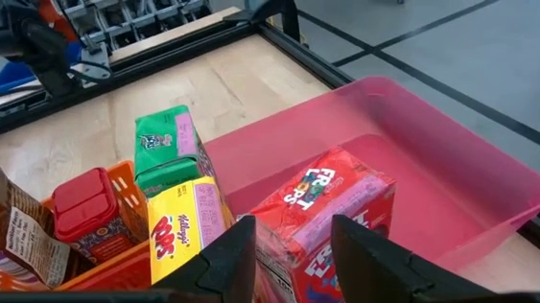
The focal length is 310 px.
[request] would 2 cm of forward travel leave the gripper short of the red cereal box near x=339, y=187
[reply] Yes.
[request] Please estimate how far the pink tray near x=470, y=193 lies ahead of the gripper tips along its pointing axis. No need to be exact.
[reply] 14 cm.
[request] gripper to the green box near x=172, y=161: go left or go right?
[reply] Left.
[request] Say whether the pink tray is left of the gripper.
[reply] No.
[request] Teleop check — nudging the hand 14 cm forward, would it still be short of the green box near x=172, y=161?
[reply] No.
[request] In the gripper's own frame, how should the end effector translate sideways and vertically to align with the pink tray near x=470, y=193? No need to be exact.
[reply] Right 16 cm, down 5 cm.
